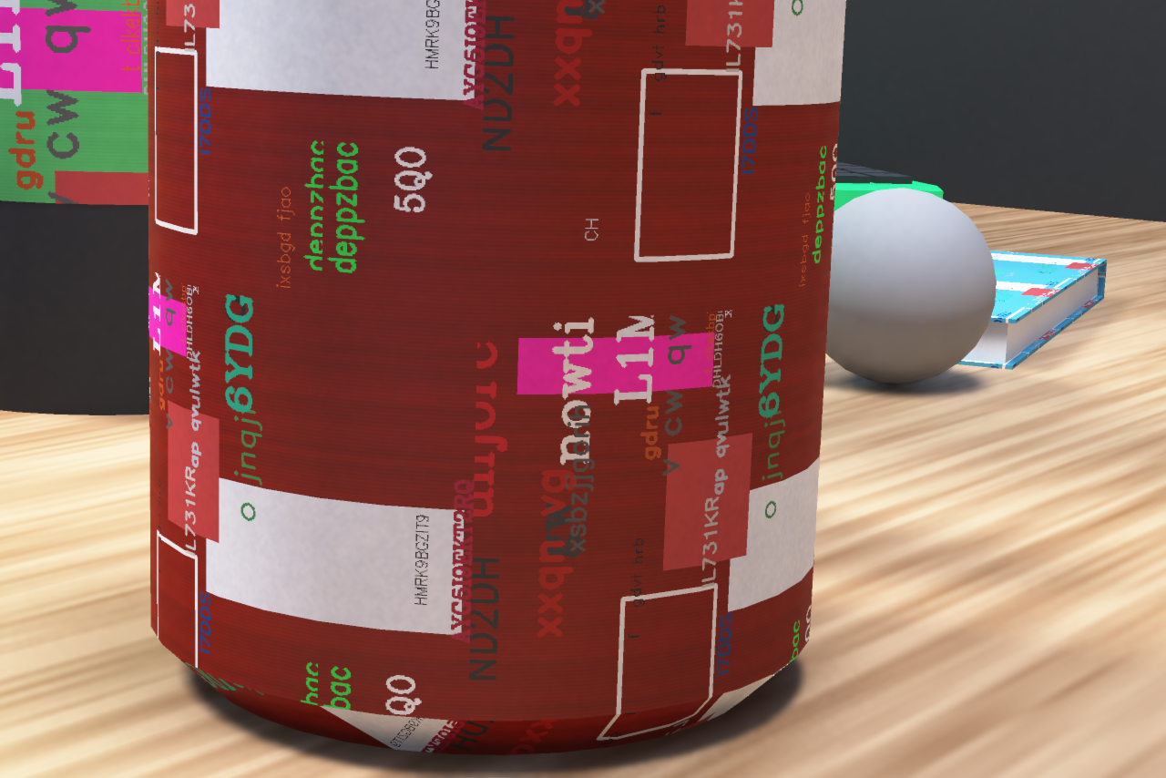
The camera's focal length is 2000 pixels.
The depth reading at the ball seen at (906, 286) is 42 cm.
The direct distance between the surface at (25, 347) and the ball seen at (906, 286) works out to 18 cm.
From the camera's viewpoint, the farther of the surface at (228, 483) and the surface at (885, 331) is the surface at (885, 331).
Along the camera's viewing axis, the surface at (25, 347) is 38 cm out.
